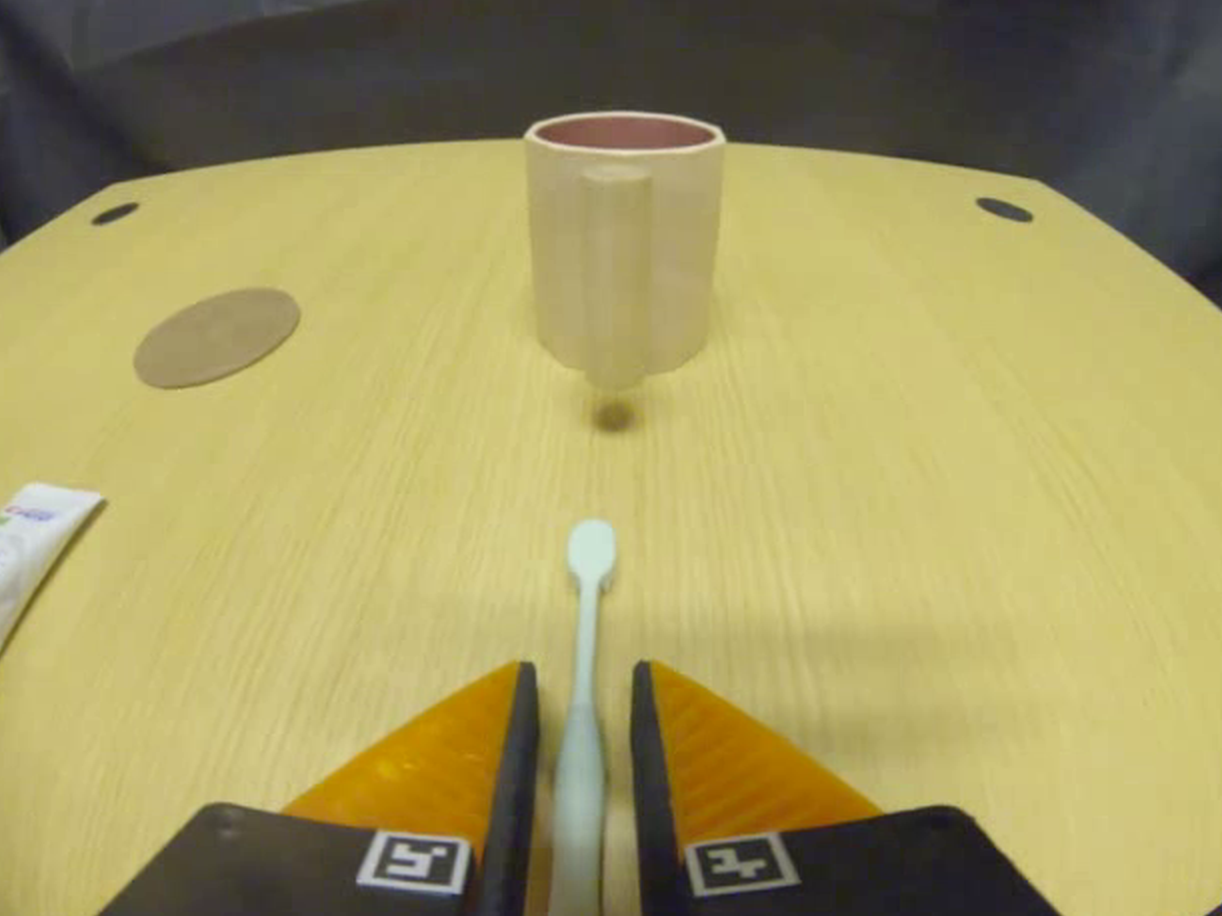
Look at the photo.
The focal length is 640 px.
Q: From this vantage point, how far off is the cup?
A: 7.1 inches.
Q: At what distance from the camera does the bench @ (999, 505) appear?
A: 7.3 inches.
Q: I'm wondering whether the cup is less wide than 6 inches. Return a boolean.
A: True
